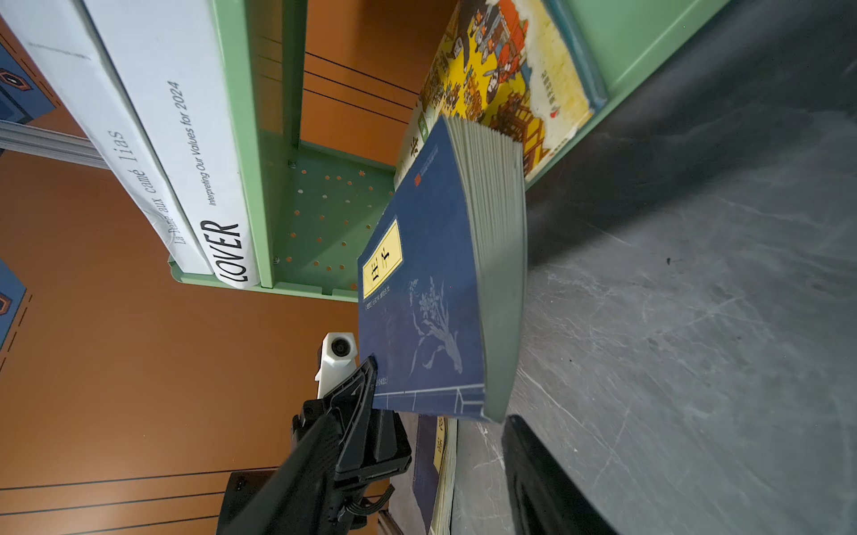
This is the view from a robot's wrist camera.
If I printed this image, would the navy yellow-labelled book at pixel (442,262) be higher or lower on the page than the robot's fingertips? Higher.
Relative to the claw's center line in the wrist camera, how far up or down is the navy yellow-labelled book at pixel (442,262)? 0.8 in up.
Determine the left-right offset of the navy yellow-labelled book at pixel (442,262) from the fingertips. 0.4 in to the right.
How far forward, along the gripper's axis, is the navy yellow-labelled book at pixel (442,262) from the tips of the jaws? 2.8 in.
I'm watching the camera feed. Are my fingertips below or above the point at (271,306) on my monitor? Below.
